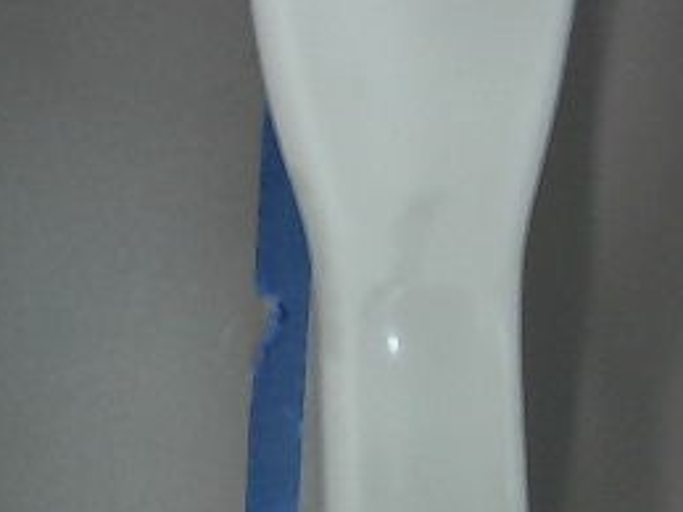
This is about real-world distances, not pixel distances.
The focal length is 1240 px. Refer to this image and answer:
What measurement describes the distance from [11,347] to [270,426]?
0.05 meters

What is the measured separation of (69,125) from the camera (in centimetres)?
20.1

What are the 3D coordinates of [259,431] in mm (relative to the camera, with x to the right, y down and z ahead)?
(-14, 30, 209)

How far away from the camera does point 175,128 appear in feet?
0.67

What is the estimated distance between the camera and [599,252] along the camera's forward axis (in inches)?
8.16

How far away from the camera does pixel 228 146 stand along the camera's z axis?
0.20 metres

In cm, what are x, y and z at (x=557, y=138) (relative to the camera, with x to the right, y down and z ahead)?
(3.5, -1.9, 19.9)

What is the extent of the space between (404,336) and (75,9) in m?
0.09

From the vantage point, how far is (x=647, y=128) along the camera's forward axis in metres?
0.20

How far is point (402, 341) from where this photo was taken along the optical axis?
0.14m

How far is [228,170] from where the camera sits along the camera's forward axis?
205mm

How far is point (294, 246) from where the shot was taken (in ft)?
0.66

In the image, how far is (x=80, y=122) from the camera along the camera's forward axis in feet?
0.66

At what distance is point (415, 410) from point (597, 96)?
8.0 centimetres

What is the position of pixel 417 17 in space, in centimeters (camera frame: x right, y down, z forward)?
(0.9, -2.7, 14.3)
